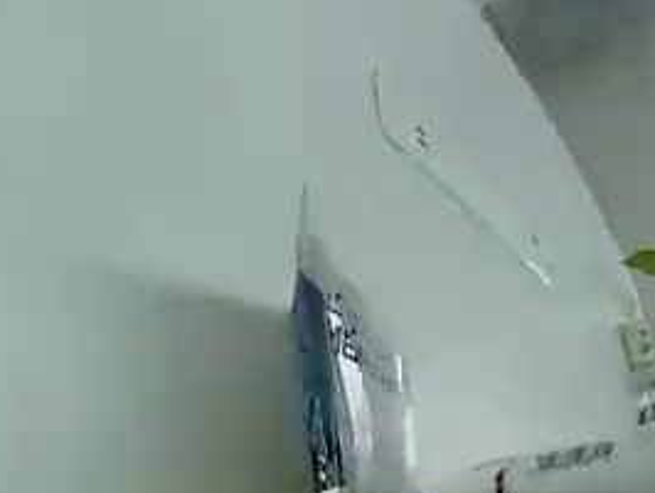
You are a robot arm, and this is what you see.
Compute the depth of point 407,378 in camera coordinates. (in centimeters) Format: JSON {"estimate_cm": 19.9}
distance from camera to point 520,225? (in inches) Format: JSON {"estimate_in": 17.9}
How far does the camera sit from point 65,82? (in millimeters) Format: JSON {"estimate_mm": 128}
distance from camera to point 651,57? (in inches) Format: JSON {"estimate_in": 92.7}
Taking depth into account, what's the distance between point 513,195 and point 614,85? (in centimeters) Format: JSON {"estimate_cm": 257.1}
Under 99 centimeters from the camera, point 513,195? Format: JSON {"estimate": true}
